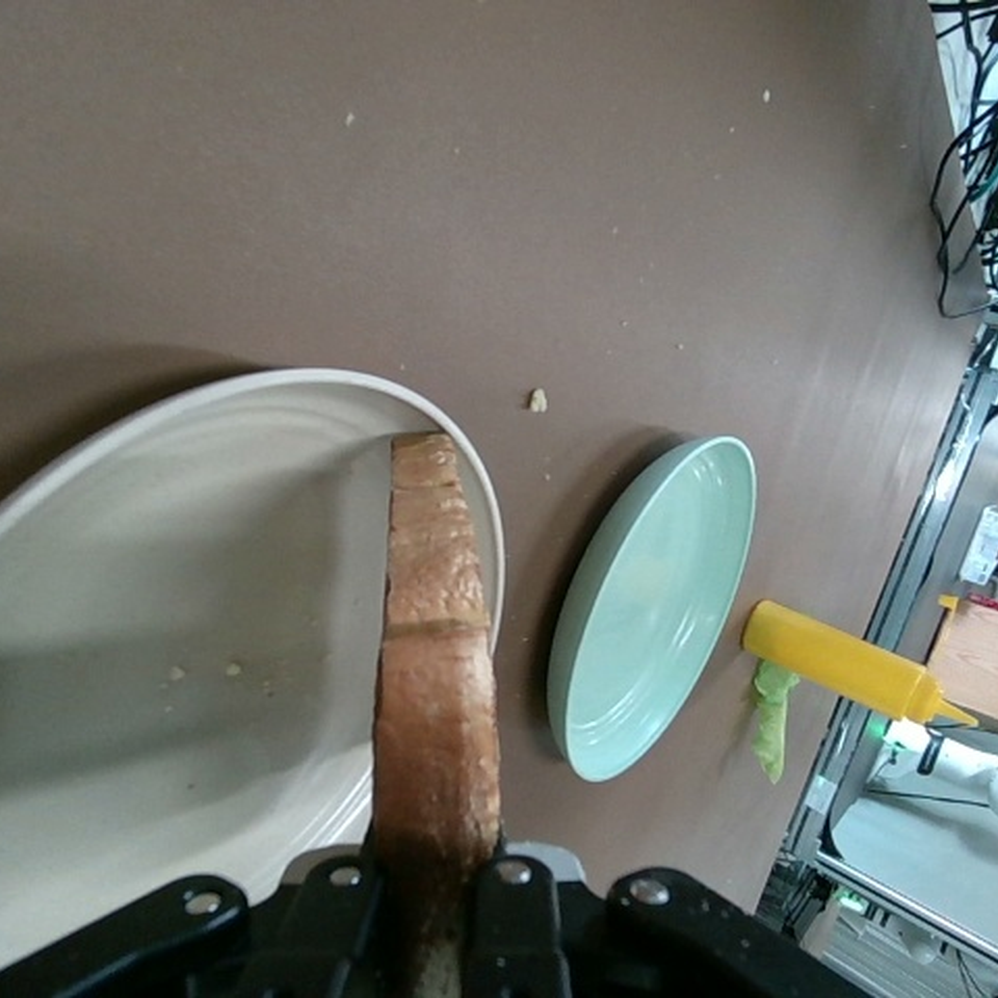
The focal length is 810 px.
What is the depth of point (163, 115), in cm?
16.9
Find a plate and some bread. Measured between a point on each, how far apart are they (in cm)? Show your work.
Plate: at (658, 576), depth: about 45.8 cm
Bread: at (435, 722), depth: about 12.0 cm
Offset in the image plane: about 10.3 cm
Depth offset = 45.8 - 12.0 = 33.8 cm
Straight-line distance = sqrt(offset in the image plane^2 + depth offset^2) = sqrt(10.3^2 + 33.8^2) = 35.3 cm
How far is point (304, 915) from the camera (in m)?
0.106
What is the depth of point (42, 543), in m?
0.167
